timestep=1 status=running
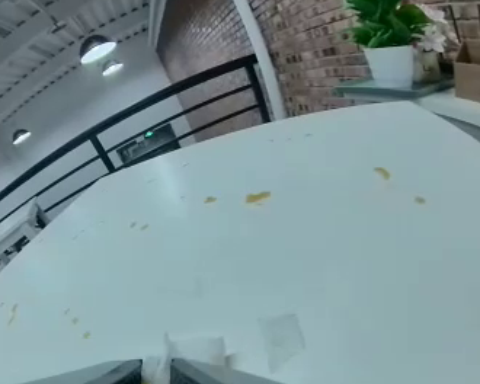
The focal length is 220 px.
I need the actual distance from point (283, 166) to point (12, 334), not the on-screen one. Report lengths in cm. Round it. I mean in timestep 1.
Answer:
Point (283, 166) and point (12, 334) sit about 37 cm from each other.
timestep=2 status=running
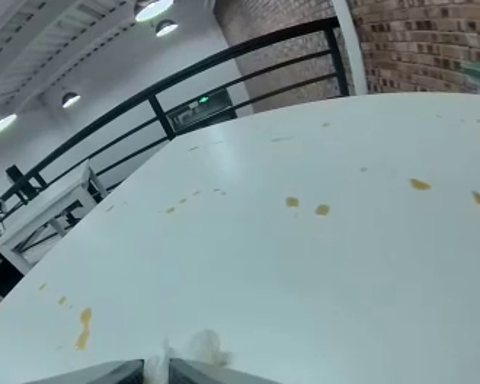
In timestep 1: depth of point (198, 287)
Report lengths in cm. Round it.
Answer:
Point (198, 287) sits 14 cm from the camera.
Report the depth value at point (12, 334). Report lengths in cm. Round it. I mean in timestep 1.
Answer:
Point (12, 334) lies at roughly 11 cm from the camera.
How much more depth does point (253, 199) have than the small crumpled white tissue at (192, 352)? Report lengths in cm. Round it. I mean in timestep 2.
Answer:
From the camera, point (253, 199) is more distant than the small crumpled white tissue at (192, 352) by 11 cm.
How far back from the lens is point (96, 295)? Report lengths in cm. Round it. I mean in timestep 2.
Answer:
The z-distance from the camera to point (96, 295) is 15 cm.
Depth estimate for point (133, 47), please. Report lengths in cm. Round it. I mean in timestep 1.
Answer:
Relative to the camera, point (133, 47) sits at a depth of 528 cm.
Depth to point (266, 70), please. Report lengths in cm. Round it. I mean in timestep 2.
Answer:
The camera is separated from point (266, 70) by 161 cm.
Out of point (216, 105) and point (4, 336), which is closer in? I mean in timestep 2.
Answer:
Measured from the camera, the closer of point (216, 105) and point (4, 336) is point (4, 336).
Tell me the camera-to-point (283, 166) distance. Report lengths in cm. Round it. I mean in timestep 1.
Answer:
The z-distance from the camera to point (283, 166) is 28 cm.
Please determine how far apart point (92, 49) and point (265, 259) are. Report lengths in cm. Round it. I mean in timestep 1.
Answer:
Measured point to point, point (92, 49) and point (265, 259) are 324 cm apart.
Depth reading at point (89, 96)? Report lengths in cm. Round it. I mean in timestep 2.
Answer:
The distance between the lens and point (89, 96) is 496 cm.
